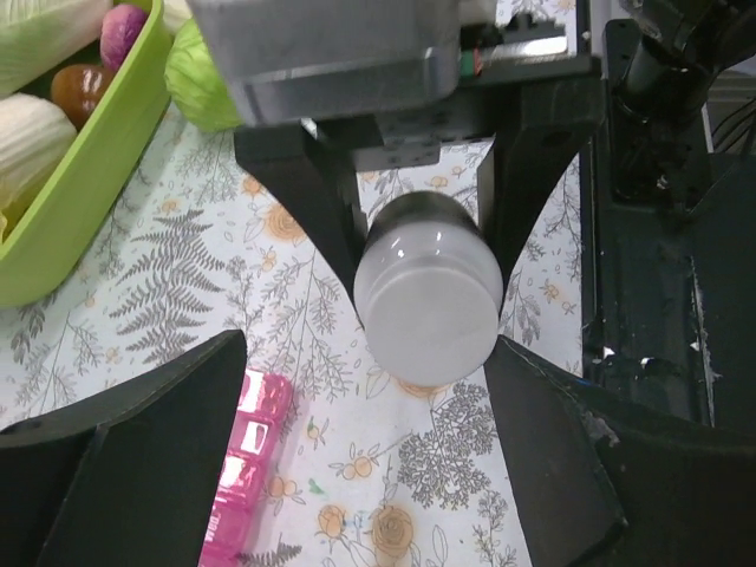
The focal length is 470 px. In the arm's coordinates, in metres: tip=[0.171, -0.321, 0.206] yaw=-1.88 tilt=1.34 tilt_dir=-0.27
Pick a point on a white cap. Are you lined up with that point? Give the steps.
White cap: at (429, 288)
Going straight down, the gripper lands at: (364, 343)
Error right in the picture ≈ 0.022 m
Error up in the picture ≈ 0.007 m
Picture right, in the arm's axes = (cos(yaw), sin(yaw)) = (cos(-1.88), sin(-1.88)) = (-0.304, -0.953)
Picture up, in the arm's axes = (-sin(yaw), cos(yaw)) = (0.953, -0.304)
Move = error right × picture right + error up × picture up = 0.022 × (-0.304, -0.953) + 0.007 × (0.953, -0.304) = (0.000, -0.023) m
Goal = tip + move = (0.171, -0.321) + (0.000, -0.023) = (0.171, -0.344) m
Length of the move = √(0.000² + (-0.023)²) = 0.023 m
Lined up (within 0.02 m)? 0.023 ≥ 0.02, so no
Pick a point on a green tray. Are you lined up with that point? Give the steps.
Green tray: at (53, 233)
Going straight down, the gripper lands at: (364, 343)
Error right in the picture ≈ -0.271 m
Error up in the picture ≈ 0.149 m
Picture right, in the arm's axes = (cos(yaw), sin(yaw)) = (cos(-1.88), sin(-1.88)) = (-0.304, -0.953)
Picture up, in the arm's axes = (-sin(yaw), cos(yaw)) = (0.953, -0.304)
Move = error right × picture right + error up × picture up = -0.271 × (-0.304, -0.953) + 0.149 × (0.953, -0.304) = (0.224, 0.213) m
Goal = tip + move = (0.171, -0.321) + (0.224, 0.213) = (0.395, -0.108) m
Length of the move = √(0.224² + 0.213²) = 0.309 m
Lined up (within 0.02 m)? 0.309 ≥ 0.02, so no
